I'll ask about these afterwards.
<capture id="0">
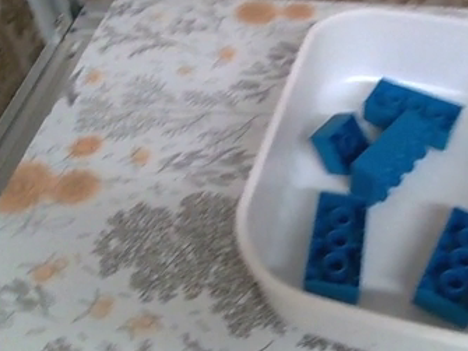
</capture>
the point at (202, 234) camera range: 36.2 cm
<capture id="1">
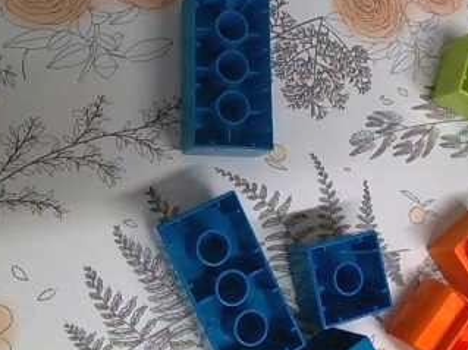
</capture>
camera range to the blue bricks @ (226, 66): 22.3 cm
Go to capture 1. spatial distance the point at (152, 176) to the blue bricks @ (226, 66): 5.2 cm
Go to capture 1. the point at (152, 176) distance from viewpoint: 22.5 cm
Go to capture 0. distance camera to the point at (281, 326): 31.8 cm
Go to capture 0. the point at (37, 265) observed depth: 35.7 cm
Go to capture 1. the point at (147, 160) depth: 22.5 cm
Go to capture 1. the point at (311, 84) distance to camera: 25.2 cm
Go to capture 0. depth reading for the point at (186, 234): 36.3 cm
